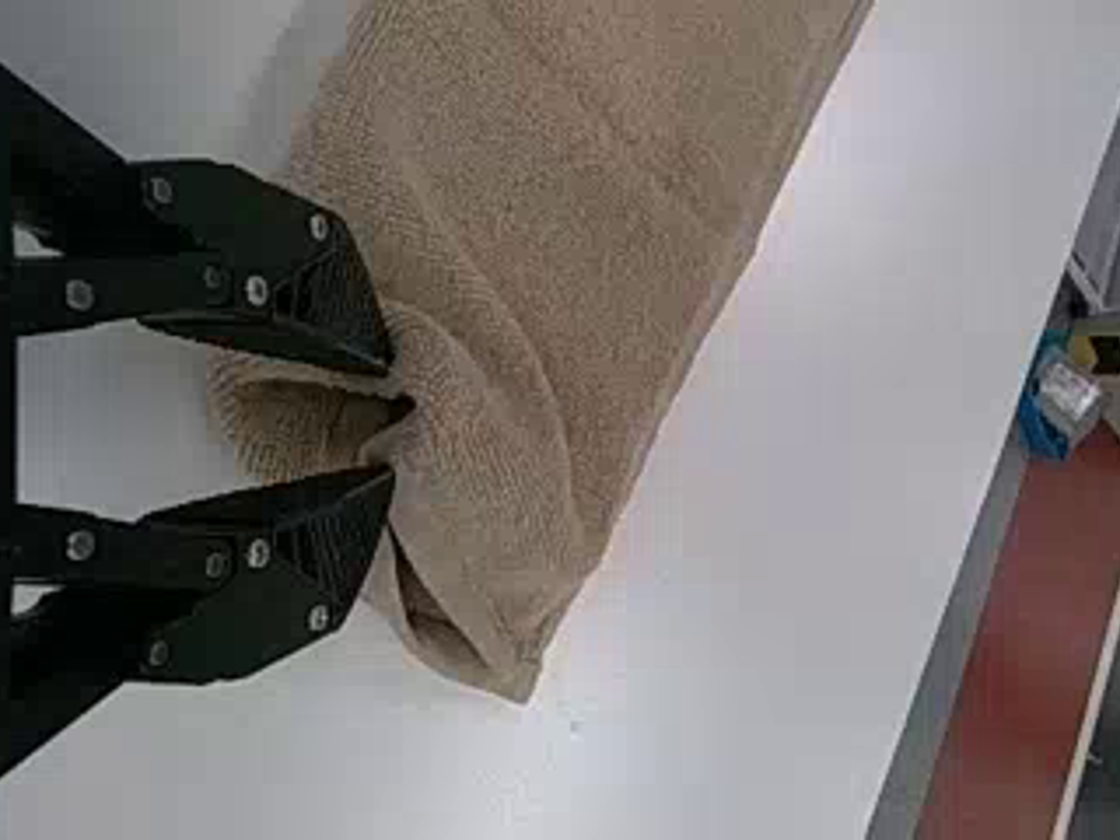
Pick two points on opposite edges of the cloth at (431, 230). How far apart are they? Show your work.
Real span: about 15.5 cm
Opposite edges: (292, 164), (690, 353)
Apparent span = sqrt((690 - 292)^2 + (353 - 164)^2) = 441 px
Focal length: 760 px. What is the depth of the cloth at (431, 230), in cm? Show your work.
Distance = focal length * real span / apparent span = 760 * 15.5 / 441 = 26.7 cm
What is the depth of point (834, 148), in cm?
36.1
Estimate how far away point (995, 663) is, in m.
2.116
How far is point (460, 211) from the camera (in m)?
0.248
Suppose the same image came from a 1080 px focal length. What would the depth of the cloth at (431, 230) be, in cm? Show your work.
Distance = focal length * real span / apparent span = 1080 * 15.5 / 441 = 38.0 cm
